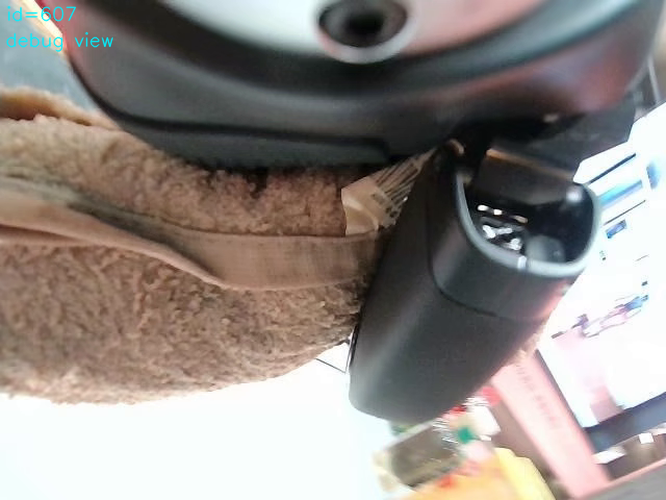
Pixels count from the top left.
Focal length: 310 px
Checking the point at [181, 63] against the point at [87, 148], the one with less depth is the point at [181, 63].
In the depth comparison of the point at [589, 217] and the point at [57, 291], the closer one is the point at [589, 217].
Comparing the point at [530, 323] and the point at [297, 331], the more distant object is the point at [297, 331].
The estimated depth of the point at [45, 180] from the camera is 9.1 cm.
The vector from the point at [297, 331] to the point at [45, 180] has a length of 8.6 cm.
